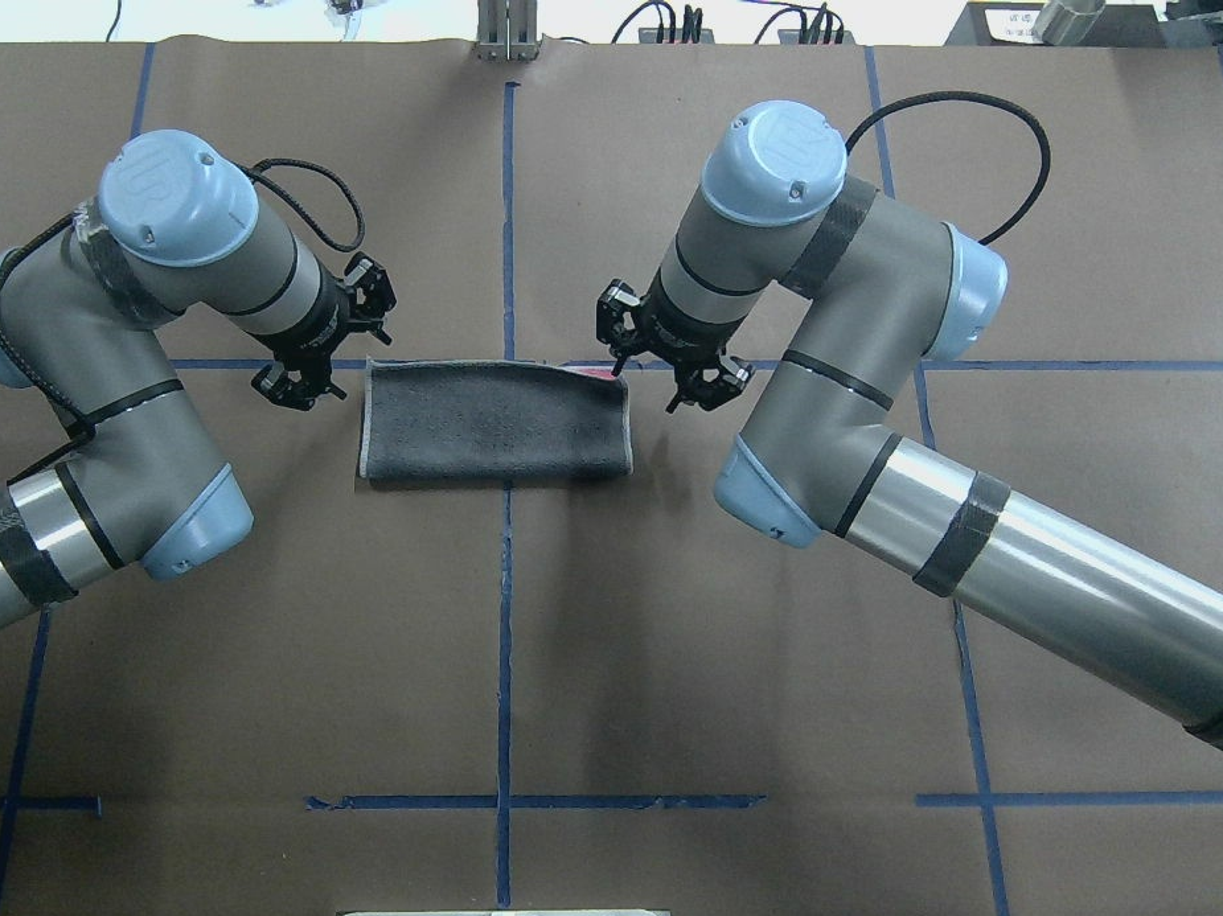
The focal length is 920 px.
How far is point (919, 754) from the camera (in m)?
0.770
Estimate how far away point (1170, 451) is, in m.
0.865
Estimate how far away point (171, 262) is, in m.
0.535
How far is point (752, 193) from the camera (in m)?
0.543
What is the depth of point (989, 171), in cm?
98.2
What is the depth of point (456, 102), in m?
1.015
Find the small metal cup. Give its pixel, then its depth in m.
(1059, 23), 1.081 m
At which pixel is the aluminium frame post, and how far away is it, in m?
(507, 29), 0.989 m
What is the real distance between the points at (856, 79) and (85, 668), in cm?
98.4
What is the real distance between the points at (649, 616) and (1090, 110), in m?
0.762
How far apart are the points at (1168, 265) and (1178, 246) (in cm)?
2.5
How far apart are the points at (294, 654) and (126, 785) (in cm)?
16.7
